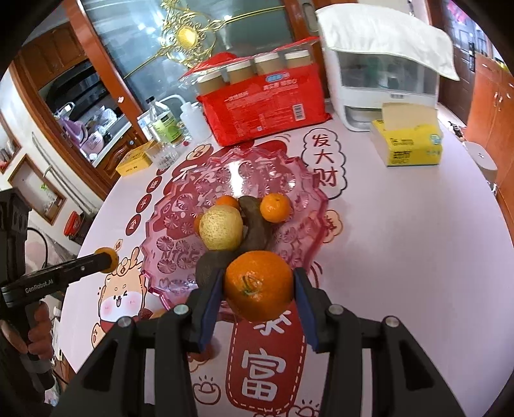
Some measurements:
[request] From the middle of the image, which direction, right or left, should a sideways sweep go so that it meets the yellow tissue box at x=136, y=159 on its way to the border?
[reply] left
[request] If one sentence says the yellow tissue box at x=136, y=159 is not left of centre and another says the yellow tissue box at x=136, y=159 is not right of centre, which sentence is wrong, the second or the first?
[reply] the first
